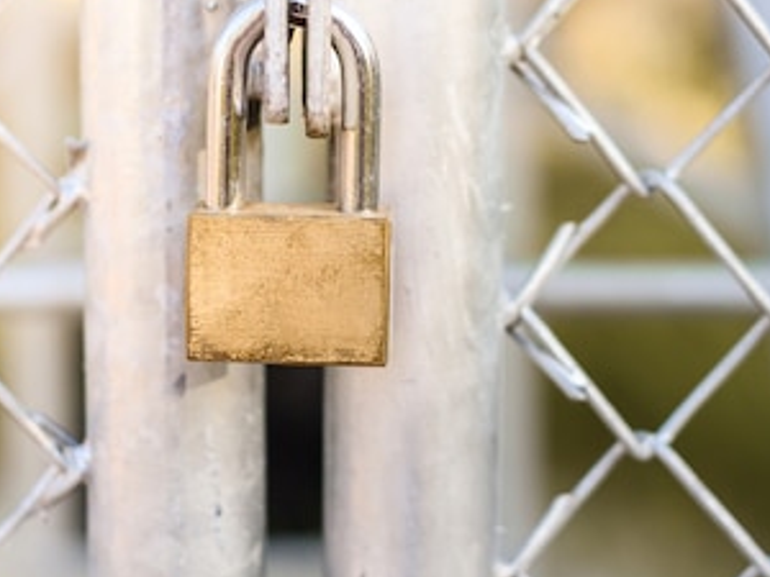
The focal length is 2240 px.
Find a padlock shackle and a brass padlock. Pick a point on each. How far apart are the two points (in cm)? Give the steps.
Padlock shackle: at (352, 108), depth ~ 50.6 cm
Brass padlock: at (291, 244), depth ~ 50.8 cm
Difference across the image ~ 3.4 cm
Depth difference = 50.8 - 50.6 = 0.2 cm
Distance = sqrt(difference across the image**2 + depth difference**2) = sqrt(3.4**2 + 0.2**2) = 3.4 cm
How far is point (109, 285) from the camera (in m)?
0.537
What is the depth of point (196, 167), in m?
0.528
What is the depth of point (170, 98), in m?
0.525
